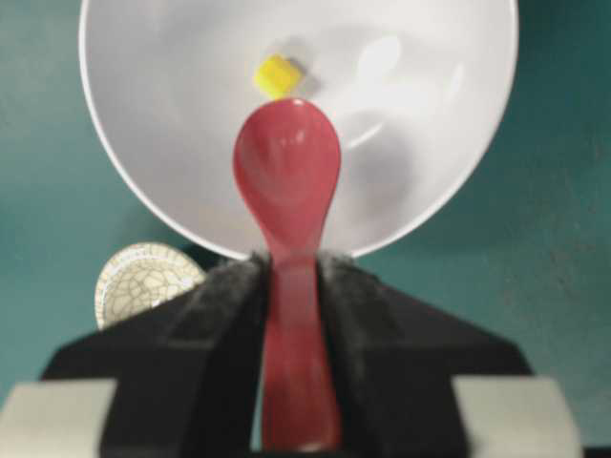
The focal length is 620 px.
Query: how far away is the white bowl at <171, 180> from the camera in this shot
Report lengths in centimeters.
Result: 22.9 centimeters
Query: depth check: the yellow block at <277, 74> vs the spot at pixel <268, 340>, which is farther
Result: the yellow block at <277, 74>
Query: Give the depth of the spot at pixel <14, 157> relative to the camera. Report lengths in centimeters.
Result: 29.1 centimeters
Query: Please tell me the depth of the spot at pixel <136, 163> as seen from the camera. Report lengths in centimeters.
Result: 22.4 centimeters
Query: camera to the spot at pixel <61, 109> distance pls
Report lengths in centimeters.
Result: 28.0 centimeters
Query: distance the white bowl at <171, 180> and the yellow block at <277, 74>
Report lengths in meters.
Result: 0.056 meters
